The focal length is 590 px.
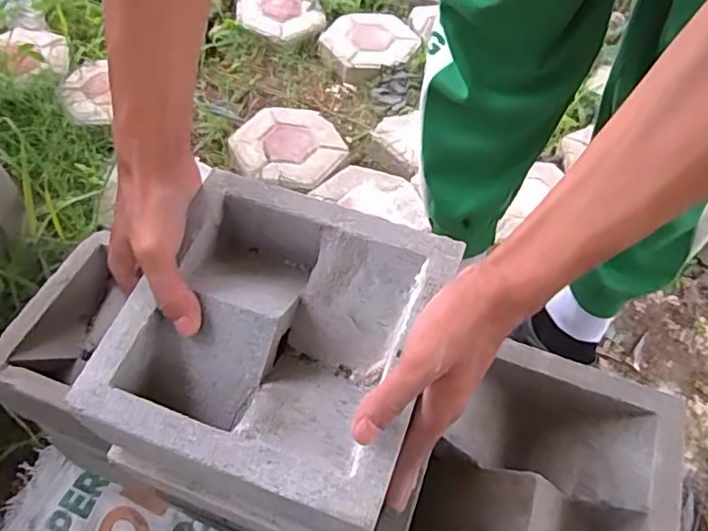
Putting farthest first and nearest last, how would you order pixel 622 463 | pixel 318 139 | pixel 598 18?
pixel 318 139 → pixel 598 18 → pixel 622 463

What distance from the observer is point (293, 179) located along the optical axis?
3.337 ft

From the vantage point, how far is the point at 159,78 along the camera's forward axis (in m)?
0.36

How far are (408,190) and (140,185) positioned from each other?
2.321 feet

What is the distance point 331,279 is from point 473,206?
330 millimetres

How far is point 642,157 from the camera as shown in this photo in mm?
288

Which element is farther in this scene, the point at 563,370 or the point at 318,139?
the point at 318,139

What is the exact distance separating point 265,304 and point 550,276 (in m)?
0.18

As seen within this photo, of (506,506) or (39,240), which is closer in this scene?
(506,506)

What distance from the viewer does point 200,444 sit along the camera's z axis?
33.5cm

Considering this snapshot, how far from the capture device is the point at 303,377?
0.42 meters

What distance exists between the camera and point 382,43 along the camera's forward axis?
127.1cm

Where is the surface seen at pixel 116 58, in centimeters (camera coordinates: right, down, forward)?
(-14.2, -12.3, 34.7)

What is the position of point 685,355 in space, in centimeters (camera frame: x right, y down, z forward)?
(50.9, 13.9, 90.9)

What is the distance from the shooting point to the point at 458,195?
697 mm

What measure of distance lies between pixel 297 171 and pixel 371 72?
341mm

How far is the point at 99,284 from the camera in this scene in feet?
2.13

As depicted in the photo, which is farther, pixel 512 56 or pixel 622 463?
pixel 512 56

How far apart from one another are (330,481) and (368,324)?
124 mm

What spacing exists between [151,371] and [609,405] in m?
0.35

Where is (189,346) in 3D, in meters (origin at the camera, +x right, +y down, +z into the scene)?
(-0.111, 0.055, 0.393)

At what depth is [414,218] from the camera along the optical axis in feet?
3.31

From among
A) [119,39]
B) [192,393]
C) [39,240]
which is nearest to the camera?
[119,39]
